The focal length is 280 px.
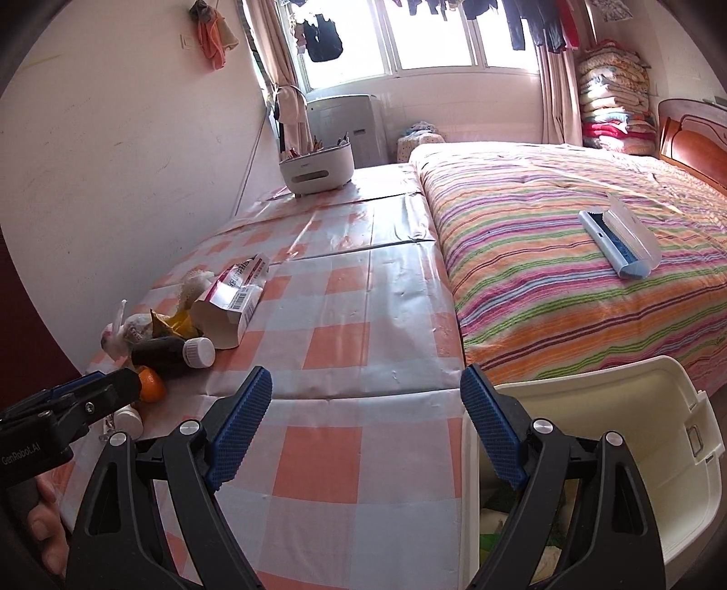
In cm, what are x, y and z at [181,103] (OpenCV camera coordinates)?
(-68.5, -73.0, 67.8)

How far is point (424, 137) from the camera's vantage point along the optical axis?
1.88 m

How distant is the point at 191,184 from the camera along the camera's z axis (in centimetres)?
80.4

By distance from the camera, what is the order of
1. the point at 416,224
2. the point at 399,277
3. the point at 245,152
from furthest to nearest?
the point at 245,152, the point at 416,224, the point at 399,277

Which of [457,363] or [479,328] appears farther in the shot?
[479,328]

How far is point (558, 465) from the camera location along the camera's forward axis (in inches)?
1.98

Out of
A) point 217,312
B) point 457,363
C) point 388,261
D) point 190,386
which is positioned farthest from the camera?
point 388,261

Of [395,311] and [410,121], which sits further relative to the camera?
[410,121]

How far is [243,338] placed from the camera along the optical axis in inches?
11.11

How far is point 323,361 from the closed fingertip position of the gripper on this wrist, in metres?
0.11

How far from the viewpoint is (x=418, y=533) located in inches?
4.32

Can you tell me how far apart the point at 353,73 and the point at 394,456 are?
285.8cm

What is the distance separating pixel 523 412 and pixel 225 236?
2.339 feet

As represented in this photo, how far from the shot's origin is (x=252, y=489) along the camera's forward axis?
0.14 meters

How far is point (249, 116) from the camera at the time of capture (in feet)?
3.74

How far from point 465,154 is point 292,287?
0.87 metres

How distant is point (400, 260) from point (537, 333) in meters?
0.19

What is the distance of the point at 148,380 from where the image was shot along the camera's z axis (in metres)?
0.21

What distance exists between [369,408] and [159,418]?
21.1 cm

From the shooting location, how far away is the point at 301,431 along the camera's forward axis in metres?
0.18

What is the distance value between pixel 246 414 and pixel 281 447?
107 mm

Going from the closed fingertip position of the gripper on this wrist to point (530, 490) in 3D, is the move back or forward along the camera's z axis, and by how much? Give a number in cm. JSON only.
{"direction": "back", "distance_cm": 8.4}

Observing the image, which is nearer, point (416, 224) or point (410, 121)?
point (416, 224)

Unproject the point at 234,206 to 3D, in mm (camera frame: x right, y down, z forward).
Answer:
(-558, -395, 1066)

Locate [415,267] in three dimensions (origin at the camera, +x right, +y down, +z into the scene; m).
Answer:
(0.061, -0.037, 0.329)

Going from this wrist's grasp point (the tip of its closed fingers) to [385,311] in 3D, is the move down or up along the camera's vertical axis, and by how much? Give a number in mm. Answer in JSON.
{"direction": "up", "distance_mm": 24}

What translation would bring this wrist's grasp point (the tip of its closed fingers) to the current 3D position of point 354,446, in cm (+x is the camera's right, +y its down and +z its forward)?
(-0.8, 6.1, 3.6)
